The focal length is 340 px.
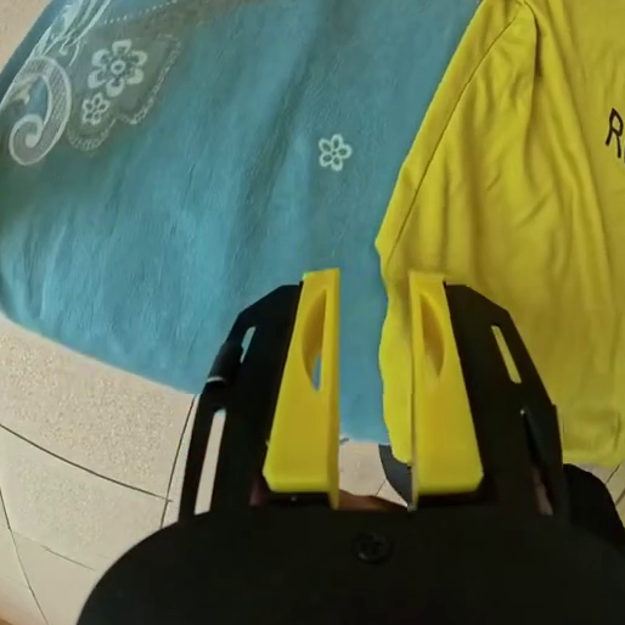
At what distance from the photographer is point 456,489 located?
0.06m

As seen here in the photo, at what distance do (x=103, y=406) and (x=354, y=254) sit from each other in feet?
3.35

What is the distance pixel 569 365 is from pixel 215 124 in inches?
16.89

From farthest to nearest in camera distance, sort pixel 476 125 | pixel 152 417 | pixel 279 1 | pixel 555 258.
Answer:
pixel 152 417 > pixel 555 258 > pixel 476 125 > pixel 279 1

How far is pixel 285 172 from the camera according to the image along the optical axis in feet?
0.74

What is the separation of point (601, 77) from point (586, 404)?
0.42 m

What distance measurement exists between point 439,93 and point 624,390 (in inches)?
19.41

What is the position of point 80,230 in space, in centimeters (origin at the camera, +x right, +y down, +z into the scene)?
(-16.6, -5.4, 21.2)

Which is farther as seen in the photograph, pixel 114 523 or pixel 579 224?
pixel 114 523

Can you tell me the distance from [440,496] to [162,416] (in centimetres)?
106.4

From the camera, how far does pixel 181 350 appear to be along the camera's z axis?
0.25 meters

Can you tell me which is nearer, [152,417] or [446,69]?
[446,69]

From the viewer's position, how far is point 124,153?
20.3 centimetres

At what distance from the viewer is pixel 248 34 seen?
192 millimetres

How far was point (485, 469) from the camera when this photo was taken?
6.0 centimetres

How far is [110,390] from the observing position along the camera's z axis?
92.5 cm

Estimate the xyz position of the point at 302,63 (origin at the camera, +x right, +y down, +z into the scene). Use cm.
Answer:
(-1.4, -17.4, 20.4)

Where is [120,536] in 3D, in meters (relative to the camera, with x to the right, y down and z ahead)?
(-0.816, 0.912, 1.136)

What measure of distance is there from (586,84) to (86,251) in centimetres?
49.3

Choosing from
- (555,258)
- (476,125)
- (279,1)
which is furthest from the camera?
(555,258)

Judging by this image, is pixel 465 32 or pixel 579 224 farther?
pixel 579 224

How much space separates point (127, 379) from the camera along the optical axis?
917 millimetres

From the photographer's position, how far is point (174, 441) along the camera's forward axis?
3.300 feet
